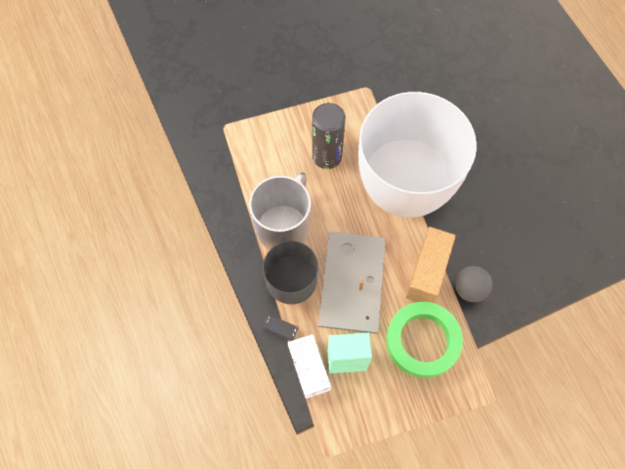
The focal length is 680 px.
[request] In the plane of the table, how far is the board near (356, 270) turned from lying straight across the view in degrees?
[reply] 83
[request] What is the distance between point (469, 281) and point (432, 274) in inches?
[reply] 2.3
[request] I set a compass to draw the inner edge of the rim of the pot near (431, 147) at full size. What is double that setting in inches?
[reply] 7.0
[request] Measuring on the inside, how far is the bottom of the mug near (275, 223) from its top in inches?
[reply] 3.9
